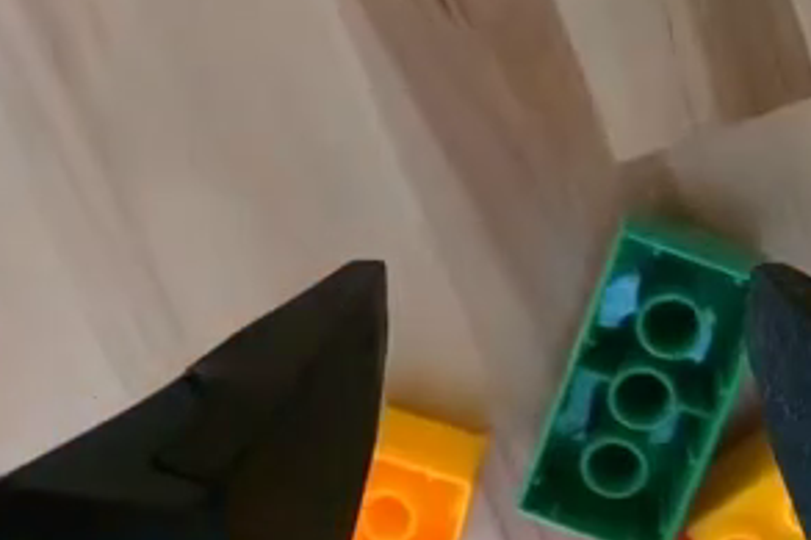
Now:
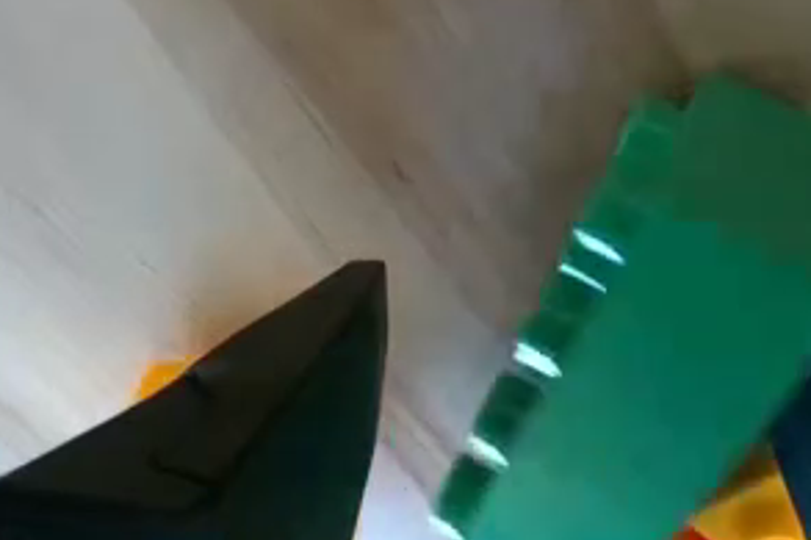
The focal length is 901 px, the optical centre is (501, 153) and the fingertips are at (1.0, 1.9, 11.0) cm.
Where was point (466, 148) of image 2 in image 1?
[572, 282]
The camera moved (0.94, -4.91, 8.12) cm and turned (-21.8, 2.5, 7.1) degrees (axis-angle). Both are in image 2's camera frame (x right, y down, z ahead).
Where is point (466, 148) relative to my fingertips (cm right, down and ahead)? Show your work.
Match in image 1: (572, 282)
Lens distortion: small
Corrected for the turn = (572, 282) rotated by (21.8, -2.5, -7.1) degrees = (527, -72)
Shift in y = -72 - 148 = -220 px
Pixels from centre = -72 - 153 = -225 px
Depth = (focal length * move down - pixels from centre * move ahead) / shift = (901 * (-4.91) - (-225) * 8.12) / (-220) = (-4423.91 - (-1827)) / (-220) = -2596.91 / (-220) = 11.8 cm
Right of the camera = (x - centre x) * depth / focal length = (466 - 501) * 11.8 / 901 = -0.5 cm
Down from the camera = (y - centre y) * depth / focal length = (148 - 153) * 11.8 / 901 = -0.1 cm
Offset = (right, down, depth) - fingertips = (-0.5, -0.1, 11.8) - (1.0, 1.9, 11.0) = (-1.5, -2.0, 0.8) cm
Would closing now pinch that exact spot? maybe
